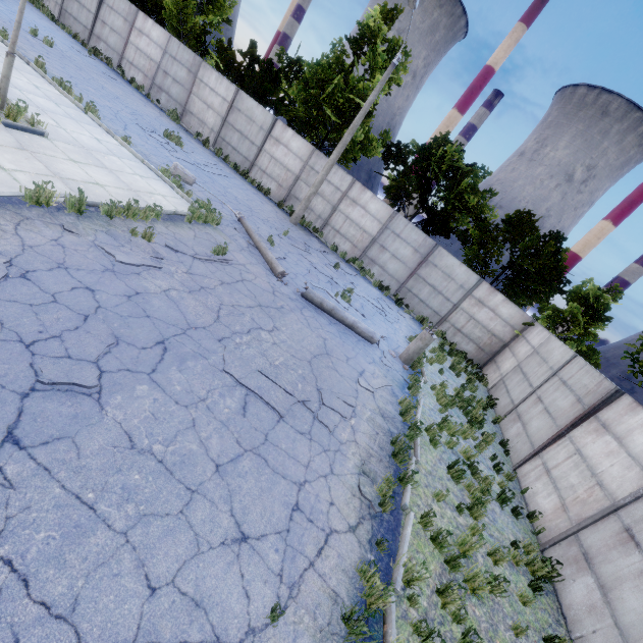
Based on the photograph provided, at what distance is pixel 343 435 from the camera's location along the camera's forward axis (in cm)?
640

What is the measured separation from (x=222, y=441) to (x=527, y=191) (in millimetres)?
86336

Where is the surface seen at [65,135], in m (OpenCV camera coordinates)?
(-7.28, -5.30, 9.26)

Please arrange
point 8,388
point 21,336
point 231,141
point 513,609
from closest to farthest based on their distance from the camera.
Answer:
point 8,388
point 21,336
point 513,609
point 231,141

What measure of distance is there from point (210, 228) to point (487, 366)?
15471 mm

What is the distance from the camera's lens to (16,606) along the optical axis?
8.01 ft

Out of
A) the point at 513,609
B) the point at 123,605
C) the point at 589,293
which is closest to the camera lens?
the point at 123,605

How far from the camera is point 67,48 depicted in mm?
17788

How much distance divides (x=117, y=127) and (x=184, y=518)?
1457 cm

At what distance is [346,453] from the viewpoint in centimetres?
604

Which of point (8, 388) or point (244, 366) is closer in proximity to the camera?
point (8, 388)

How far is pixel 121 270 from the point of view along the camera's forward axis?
20.3ft

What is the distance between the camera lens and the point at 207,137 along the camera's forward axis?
2024 cm

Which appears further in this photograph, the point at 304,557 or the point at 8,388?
the point at 304,557

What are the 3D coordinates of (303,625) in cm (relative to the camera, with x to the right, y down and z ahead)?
(-19, 320, 341)

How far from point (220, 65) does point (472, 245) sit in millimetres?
21650

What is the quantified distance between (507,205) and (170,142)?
76586mm

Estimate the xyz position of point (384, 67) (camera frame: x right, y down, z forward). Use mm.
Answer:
(3425, -13768, 17790)

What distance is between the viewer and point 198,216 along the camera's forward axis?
10.1 metres

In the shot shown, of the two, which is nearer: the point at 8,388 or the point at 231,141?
the point at 8,388

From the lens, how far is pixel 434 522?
6.05 meters

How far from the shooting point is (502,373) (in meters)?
15.6

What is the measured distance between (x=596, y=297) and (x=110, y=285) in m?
20.5
